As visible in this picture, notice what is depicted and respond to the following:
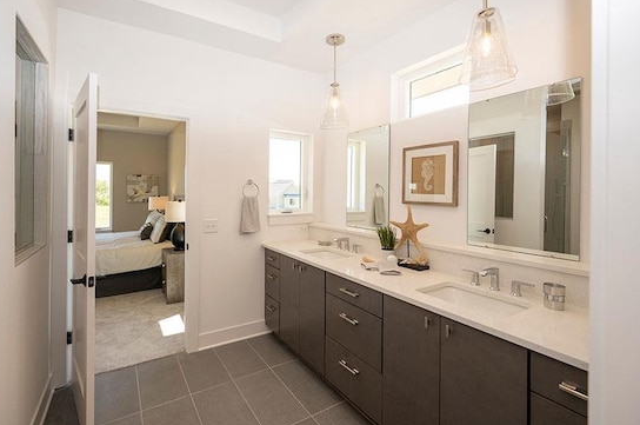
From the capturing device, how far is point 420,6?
2.11 metres

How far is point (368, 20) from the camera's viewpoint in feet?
7.42

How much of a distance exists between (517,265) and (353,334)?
1.00 metres

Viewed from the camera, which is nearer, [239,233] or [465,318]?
[465,318]

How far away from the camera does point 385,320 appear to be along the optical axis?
171 cm

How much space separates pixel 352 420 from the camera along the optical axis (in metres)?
1.95

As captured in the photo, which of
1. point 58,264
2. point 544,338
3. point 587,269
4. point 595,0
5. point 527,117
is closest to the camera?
point 595,0

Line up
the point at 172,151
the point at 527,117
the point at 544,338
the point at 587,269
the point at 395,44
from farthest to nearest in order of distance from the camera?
the point at 172,151, the point at 395,44, the point at 527,117, the point at 587,269, the point at 544,338

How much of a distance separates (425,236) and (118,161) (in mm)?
6753

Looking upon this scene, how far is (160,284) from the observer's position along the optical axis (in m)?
4.32

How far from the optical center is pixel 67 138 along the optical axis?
6.76ft

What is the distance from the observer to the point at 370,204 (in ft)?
9.19

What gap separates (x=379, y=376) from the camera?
1761 millimetres

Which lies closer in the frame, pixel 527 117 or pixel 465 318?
pixel 465 318

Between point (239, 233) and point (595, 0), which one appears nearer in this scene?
point (595, 0)

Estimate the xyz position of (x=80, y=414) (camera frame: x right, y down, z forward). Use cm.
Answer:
(-139, 116, 172)

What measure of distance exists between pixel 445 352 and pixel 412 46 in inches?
84.8

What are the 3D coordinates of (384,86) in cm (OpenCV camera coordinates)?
(55, -111, 263)

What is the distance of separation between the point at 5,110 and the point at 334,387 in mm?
2380

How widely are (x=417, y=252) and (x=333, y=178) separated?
1295 mm

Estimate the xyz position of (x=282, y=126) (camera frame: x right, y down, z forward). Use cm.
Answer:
(-39, -90, 310)

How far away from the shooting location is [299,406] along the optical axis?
6.75 ft

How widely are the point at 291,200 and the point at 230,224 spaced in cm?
76
